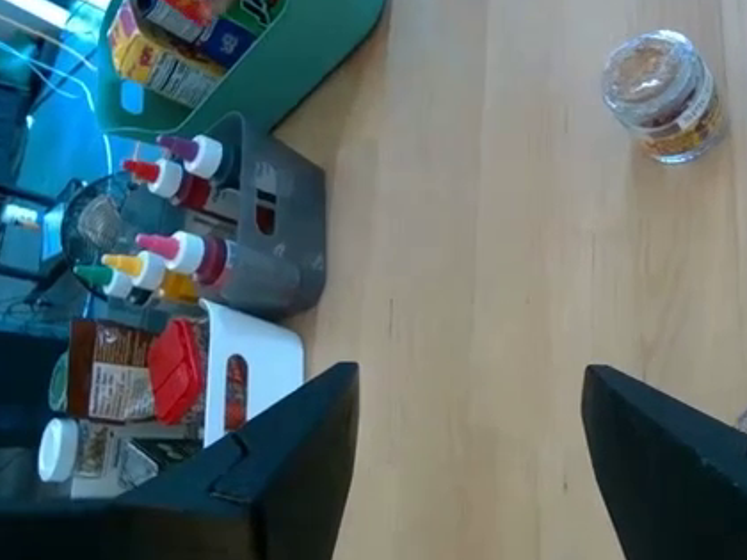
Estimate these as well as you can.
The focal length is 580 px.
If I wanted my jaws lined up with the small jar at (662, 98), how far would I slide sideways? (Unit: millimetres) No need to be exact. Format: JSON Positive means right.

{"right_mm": 91}

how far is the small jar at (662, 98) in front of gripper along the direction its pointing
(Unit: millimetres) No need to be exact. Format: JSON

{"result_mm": 152}

